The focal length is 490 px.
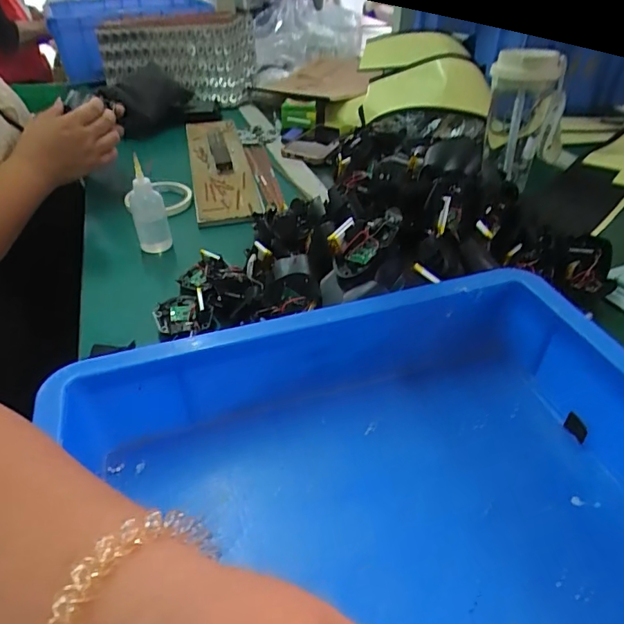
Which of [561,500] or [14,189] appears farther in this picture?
[14,189]

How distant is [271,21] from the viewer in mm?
1821

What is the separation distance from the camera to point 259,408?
38.4cm

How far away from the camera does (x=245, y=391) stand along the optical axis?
0.372 meters

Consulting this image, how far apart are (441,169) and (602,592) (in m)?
0.357

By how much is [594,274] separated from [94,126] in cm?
61.9

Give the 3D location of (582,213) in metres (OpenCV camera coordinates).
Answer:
(0.380, -0.138, 0.692)

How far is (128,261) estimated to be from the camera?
0.614 m

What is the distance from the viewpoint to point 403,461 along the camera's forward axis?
361 millimetres

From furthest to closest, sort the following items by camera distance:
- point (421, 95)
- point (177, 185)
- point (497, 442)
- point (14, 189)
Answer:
point (421, 95)
point (177, 185)
point (14, 189)
point (497, 442)

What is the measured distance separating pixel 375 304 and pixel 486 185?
0.682 feet

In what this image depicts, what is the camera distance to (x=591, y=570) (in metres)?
0.294

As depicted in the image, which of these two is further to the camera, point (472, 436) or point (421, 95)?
point (421, 95)

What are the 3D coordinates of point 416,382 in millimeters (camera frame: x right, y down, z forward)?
(86, 58, 408)

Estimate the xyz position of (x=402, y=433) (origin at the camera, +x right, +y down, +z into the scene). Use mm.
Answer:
(69, 93, 376)

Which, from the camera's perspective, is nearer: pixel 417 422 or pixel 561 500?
pixel 561 500

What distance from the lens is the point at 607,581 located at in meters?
0.289

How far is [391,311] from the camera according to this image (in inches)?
14.94

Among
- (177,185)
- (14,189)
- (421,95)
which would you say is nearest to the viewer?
(14,189)

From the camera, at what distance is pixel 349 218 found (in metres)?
0.435

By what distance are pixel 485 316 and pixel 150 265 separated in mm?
396

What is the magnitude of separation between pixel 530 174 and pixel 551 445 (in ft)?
1.800

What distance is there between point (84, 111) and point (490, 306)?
540mm
